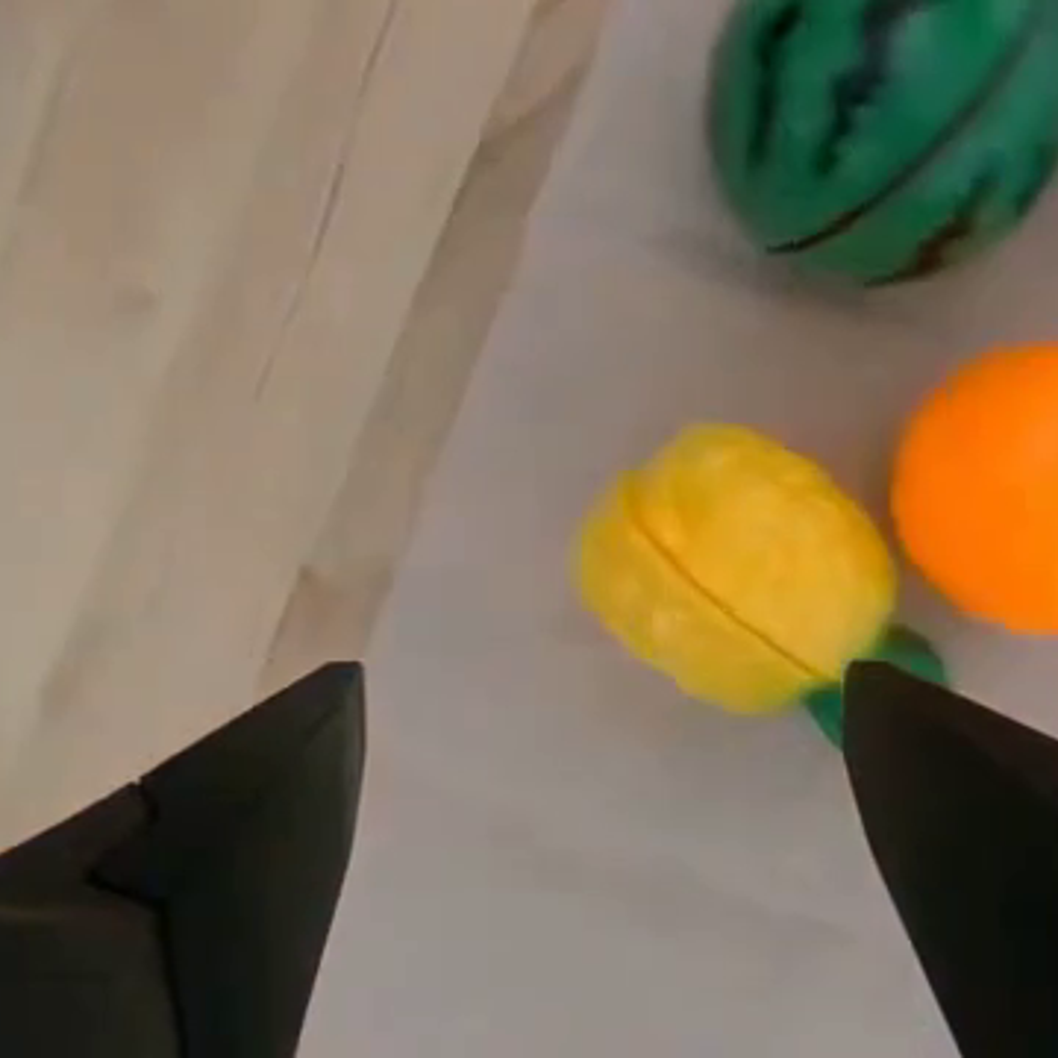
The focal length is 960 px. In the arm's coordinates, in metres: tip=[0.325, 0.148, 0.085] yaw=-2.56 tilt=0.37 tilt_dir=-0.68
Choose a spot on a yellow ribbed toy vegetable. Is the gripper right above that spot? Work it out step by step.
Yellow ribbed toy vegetable: at (733, 568)
Spot straight below the gripper: (628, 639)
Gap right in the image ≈ 0.018 m
Gap up in the image ≈ 0.013 m
Image right, in the arm's axes = (cos(yaw), sin(yaw)) = (cos(-2.56), sin(-2.56)) = (-0.836, -0.549)
Image up, in the arm's axes = (-sin(yaw), cos(yaw)) = (0.549, -0.836)
Move = gap right × image right + gap up × image up = 0.018 × (-0.836, -0.549) + 0.013 × (0.549, -0.836) = (-0.008, -0.021) m
Target = tip + move = (0.325, 0.148) + (-0.008, -0.021) = (0.317, 0.127) m
Length of the move = √((-0.008)² + (-0.021)²) = 0.022 m
Lined up (within 0.02 m)? 0.022 ≥ 0.02, so no
